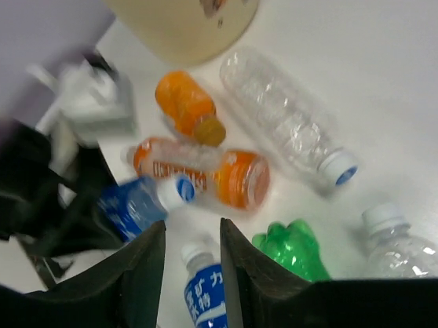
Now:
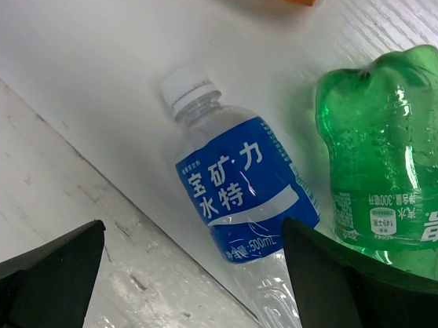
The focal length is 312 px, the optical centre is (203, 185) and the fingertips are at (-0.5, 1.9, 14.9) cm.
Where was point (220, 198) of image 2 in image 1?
[199, 303]
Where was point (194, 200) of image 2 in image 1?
[190, 310]
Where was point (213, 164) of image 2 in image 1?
[196, 283]
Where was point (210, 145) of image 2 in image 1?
[196, 274]
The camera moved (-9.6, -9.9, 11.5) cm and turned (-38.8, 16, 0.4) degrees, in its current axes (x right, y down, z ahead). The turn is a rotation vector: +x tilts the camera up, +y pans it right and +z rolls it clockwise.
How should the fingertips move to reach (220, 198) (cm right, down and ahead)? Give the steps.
In image 1: (199, 303)
Lens distortion: small
With the camera's turn undone = (199, 303) rotated by (38.8, -16, -0.4) degrees = (107, 82)
Shift in y = 82 − 198 = -116 px
Pixels from centre = 82 − 185 = -103 px
Depth = (focal length × move down − pixels from centre × move ahead) / shift = (312 × (-9.9) − (-103) × 11.5) / (-116) = (-3088.8 − (-1184.5)) / (-116) = -1904.3 / (-116) = 16.4 cm
Right of the camera = (x − centre x) × depth / focal length = (220 − 203) × 16.4 / 312 = 0.9 cm
Down from the camera = (y − centre y) × depth / focal length = (198 − 185) × 16.4 / 312 = 0.7 cm
From the fingertips = (right, down, depth) − fingertips = (0.9, 0.7, 16.4) − (-0.5, 1.9, 14.9) = (1.4, -1.2, 1.5) cm
Would closing now pinch that exact spot? no
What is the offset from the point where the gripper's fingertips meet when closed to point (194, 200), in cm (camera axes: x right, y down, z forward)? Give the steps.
In image 1: (190, 310)
Lens distortion: small
With the camera's turn undone = (190, 310) rotated by (38.8, -16, -0.4) degrees = (98, 89)
Shift in y = 89 − 200 = -111 px
Pixels from centre = 89 − 185 = -96 px
Depth = (focal length × move down − pixels from centre × move ahead) / shift = (312 × (-9.9) − (-96) × 11.5) / (-111) = (-3088.8 − (-1104)) / (-111) = -1984.8 / (-111) = 17.9 cm
Right of the camera = (x − centre x) × depth / focal length = (194 − 203) × 17.9 / 312 = -0.5 cm
Down from the camera = (y − centre y) × depth / focal length = (200 − 185) × 17.9 / 312 = 0.9 cm
From the fingertips = (right, down, depth) − fingertips = (-0.5, 0.9, 17.9) − (-0.5, 1.9, 14.9) = (0.0, -1.0, 3.0) cm
Would closing now pinch that exact spot? no
